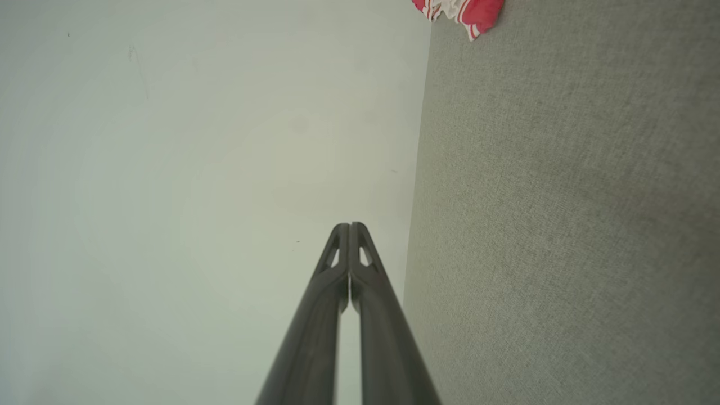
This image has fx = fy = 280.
Which one is less deep in the scene, the surface at 513,271 or the surface at 73,101? surface at 513,271
what depth is the surface at 66,155 at
(in m) 0.481
What depth does the camera see the surface at 120,238 at? (in m) 0.540
I'd like the distance from the camera to the surface at 548,216. (in m) 0.162
Is the surface at 141,306 in excess of 0.9 m from the lens? no
